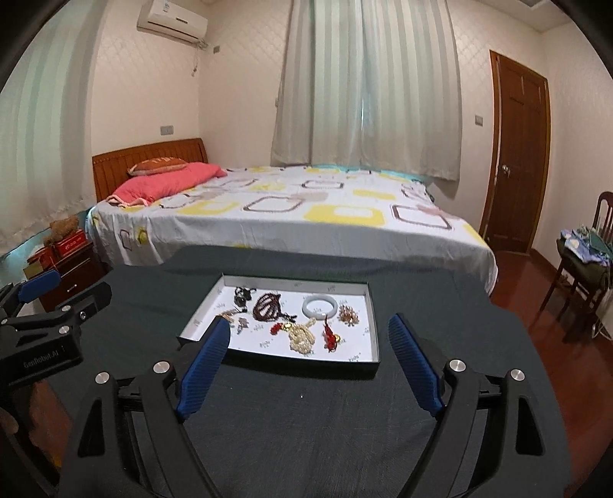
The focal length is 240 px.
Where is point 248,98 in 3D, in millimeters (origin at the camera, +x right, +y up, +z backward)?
(-577, 1497, -1810)

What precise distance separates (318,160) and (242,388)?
1889mm

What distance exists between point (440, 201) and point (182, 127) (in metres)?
2.534

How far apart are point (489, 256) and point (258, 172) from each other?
171.8 centimetres

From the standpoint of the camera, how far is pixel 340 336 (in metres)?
0.382

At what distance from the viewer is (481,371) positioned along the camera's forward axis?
11.08 inches

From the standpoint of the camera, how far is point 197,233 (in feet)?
2.597

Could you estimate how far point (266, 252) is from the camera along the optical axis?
2.278 feet

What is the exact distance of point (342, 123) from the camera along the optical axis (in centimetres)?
169.9

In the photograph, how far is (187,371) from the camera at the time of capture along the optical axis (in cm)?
6.9

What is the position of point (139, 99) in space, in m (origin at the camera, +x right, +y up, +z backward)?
(-1.382, 1.276, -1.197)

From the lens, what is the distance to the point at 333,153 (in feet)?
6.015

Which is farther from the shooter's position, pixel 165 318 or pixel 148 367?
pixel 165 318

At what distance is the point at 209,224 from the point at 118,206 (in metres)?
0.806

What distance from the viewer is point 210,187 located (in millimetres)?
1307

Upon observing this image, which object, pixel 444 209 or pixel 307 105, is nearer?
pixel 307 105

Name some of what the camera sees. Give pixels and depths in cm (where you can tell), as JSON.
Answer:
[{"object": "dark cloth-covered table", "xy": [307, 421], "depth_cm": 24.8}, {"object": "red charm", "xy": [328, 333], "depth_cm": 37.4}, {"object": "cream bead bracelet", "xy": [303, 337]}, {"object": "pale jade bangle", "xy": [320, 307]}, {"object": "dark red bead necklace", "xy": [266, 307]}]

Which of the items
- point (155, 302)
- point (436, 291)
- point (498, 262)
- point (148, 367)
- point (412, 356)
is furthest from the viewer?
point (498, 262)
